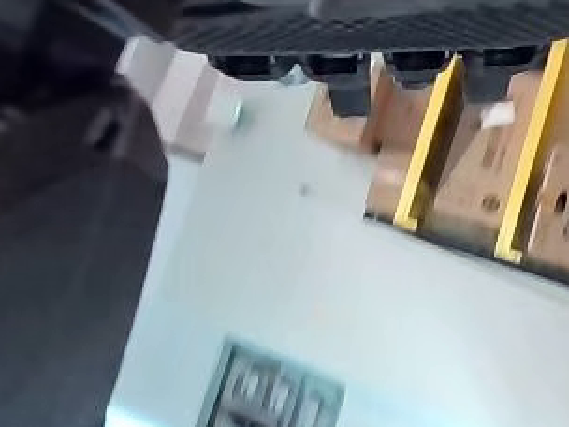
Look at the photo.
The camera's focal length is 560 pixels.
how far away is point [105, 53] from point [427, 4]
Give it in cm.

Around 3.6 cm

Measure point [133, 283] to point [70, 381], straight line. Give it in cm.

Around 1.4 cm

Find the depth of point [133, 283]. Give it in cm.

Around 8.1 cm

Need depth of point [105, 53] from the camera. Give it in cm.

Around 6.4 cm

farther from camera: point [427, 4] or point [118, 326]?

Point [118, 326]

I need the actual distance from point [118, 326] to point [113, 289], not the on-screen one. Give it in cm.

Around 0.8 cm

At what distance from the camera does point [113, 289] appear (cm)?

Around 7.7 cm

